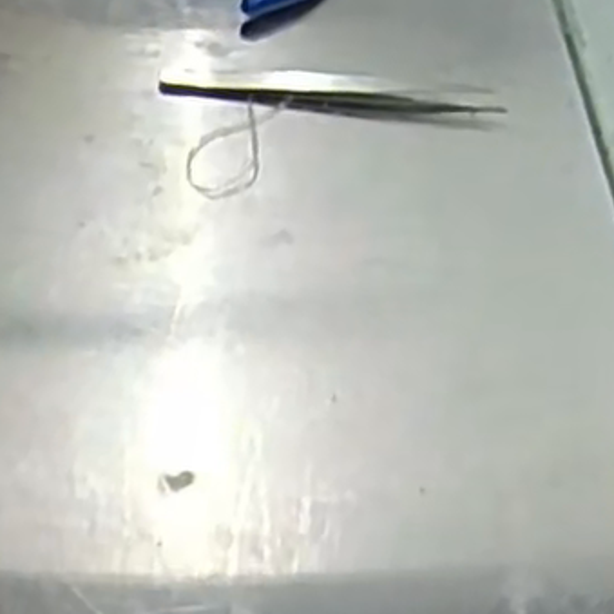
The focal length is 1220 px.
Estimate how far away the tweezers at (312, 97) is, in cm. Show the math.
Opposite edges: (159, 91), (504, 109)
Physical size parallel to the image plane ≈ 13.3 cm
Apparent size = √((504 - 159)² + (109 - 91)²) = 345 px
Depth = focal length · physical size / apparent size = 1220 · 13.3 / 345 = 47.0 cm
